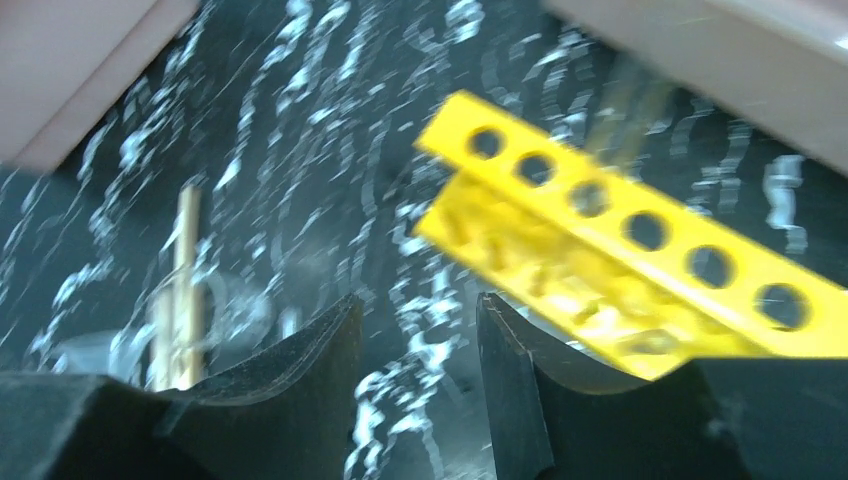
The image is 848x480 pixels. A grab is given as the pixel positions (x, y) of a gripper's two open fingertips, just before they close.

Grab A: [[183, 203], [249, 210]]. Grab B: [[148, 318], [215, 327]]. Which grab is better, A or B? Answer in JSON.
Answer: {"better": "B", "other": "off_balance"}

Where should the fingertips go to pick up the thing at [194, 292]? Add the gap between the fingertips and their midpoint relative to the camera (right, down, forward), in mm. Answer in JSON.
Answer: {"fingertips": [[146, 299], [223, 315]], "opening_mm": 83, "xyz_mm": [-205, 54, 368]}

